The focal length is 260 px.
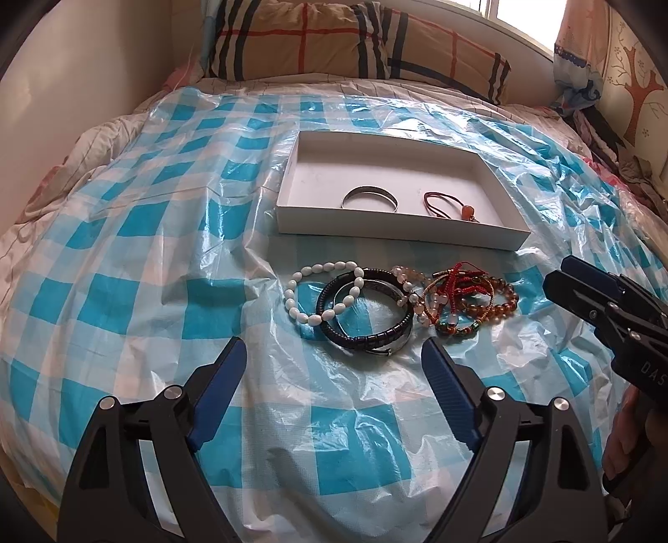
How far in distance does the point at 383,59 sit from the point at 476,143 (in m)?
0.51

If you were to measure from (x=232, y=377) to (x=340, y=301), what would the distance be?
5.07 inches

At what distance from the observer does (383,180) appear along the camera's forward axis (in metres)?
0.32

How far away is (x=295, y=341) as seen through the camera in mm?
181

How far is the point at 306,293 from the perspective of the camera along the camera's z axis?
0.711 ft

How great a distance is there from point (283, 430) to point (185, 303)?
13.5cm

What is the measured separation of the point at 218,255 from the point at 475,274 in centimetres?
24.6

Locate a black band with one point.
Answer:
(368, 341)

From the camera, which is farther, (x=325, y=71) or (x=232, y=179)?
(x=325, y=71)

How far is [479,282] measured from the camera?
222mm

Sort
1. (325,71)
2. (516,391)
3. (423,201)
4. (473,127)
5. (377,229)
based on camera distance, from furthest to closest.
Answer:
(325,71) → (473,127) → (423,201) → (377,229) → (516,391)

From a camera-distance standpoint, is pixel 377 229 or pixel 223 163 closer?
pixel 377 229

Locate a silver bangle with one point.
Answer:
(368, 189)

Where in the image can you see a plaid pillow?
(355,42)

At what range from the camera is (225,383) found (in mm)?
87

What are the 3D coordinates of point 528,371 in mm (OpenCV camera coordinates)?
(175, 87, 168)

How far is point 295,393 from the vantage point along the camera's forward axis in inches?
5.85

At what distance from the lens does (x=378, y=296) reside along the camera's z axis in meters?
0.22

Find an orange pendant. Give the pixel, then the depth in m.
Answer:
(468, 208), 0.277 m

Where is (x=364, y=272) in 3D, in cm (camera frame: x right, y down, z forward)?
(2.9, -0.1, 22.3)

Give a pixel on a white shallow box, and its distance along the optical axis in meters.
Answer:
(401, 232), 0.247 meters

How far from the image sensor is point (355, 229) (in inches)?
9.68
